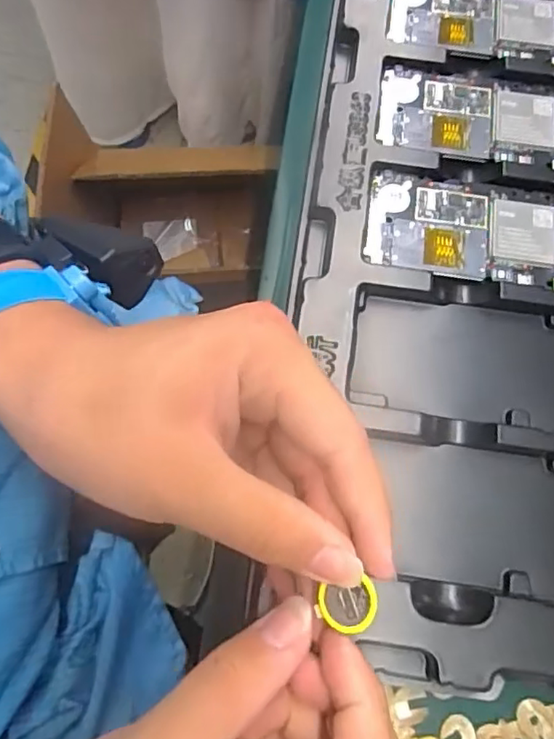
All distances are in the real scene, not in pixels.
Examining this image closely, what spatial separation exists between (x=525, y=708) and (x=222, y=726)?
204 millimetres

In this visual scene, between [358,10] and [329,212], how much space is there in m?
0.166

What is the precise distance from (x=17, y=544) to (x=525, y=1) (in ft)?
1.550

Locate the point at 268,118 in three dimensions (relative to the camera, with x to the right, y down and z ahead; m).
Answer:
(-0.014, -0.497, 1.086)

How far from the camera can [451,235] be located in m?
0.345

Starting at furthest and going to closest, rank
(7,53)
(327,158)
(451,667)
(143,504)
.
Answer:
1. (7,53)
2. (327,158)
3. (451,667)
4. (143,504)

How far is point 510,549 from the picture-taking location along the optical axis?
31.7 cm

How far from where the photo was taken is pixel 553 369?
0.347m

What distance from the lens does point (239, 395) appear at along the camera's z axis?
0.194 meters

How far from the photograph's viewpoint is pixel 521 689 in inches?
12.53

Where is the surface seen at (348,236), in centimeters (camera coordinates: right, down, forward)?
(4.4, -8.2, 34.1)

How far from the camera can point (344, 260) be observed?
33.6cm

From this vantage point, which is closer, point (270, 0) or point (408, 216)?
point (408, 216)

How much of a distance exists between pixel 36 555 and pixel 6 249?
0.554 ft

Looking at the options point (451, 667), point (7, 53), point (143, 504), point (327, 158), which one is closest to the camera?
point (143, 504)

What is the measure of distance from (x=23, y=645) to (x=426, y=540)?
212mm

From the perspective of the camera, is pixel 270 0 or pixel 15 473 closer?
pixel 15 473

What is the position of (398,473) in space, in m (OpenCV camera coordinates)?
(0.068, 0.055, 0.326)

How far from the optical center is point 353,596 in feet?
0.671

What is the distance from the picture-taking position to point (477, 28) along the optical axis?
0.376 metres

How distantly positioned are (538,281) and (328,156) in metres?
0.149

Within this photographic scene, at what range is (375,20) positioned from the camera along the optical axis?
1.235 feet

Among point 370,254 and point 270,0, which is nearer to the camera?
point 370,254
